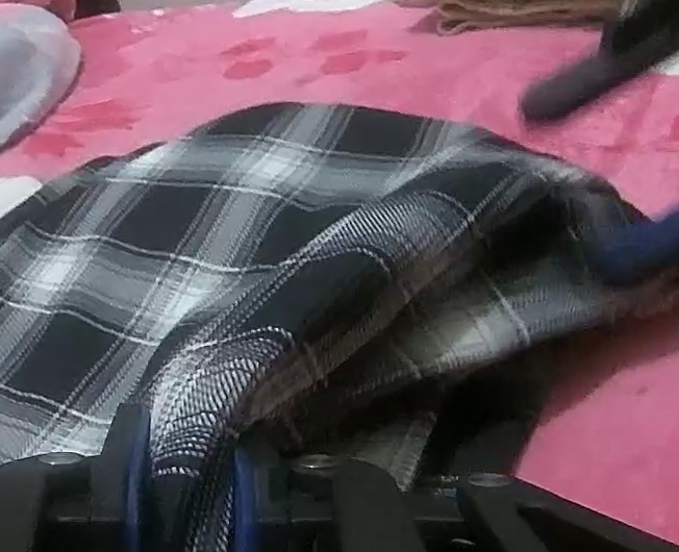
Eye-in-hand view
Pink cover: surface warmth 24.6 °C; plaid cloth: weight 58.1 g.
Operator: Which one's further back, the black-and-white plaid garment at (143, 246) or the spot at pixel (405, 85)?
Robot: The spot at pixel (405, 85) is deeper.
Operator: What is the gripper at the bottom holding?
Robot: It is holding a fold of the plaid fabric between its jaws.
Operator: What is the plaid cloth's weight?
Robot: The plaid cloth weighs 58.1 g.
Operator: Along the camera's depth axis, how much farther is the spot at pixel (457, 365) than the spot at pixel (231, 381)?
Robot: Depth difference is 4.7 cm.
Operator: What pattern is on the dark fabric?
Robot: black, grey and white plaid
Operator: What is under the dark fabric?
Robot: a pink blanket-like cover
